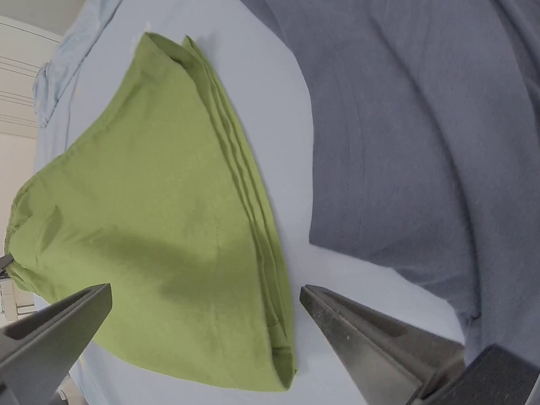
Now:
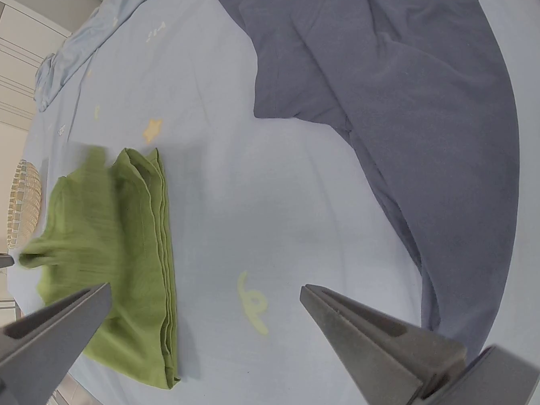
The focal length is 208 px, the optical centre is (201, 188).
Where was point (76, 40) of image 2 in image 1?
[62, 50]
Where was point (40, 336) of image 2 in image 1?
on the gripper
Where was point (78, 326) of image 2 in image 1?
on the gripper
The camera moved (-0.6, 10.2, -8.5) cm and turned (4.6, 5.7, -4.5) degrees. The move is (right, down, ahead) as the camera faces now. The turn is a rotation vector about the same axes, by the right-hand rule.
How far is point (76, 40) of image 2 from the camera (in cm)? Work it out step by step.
Match in image 1: (62, 50)
Lens distortion: too large to triangulate
Estimated depth ≈ 61.4 cm
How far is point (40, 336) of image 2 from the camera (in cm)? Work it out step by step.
Match in image 1: it moves with the camera, so can't triangulate
Estimated depth ≈ 4.2 cm
